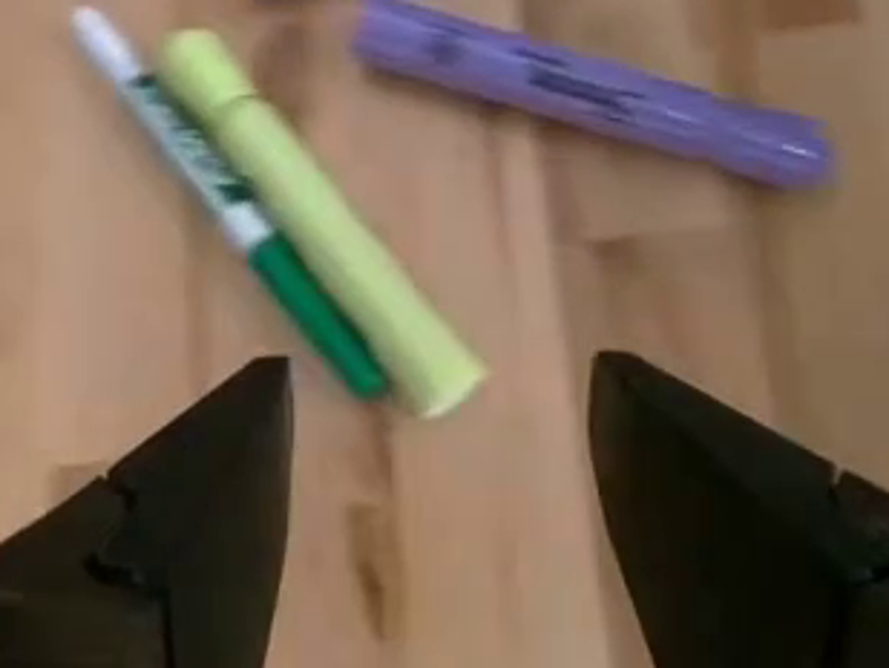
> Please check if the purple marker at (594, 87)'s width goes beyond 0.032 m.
nope
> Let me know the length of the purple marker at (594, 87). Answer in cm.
I'd say 11.9 cm.
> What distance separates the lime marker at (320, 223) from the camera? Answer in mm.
The depth is 226 mm.
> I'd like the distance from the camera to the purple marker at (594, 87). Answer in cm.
Roughly 23.0 cm.
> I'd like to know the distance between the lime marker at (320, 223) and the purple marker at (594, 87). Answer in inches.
Looks like 2.9 in.
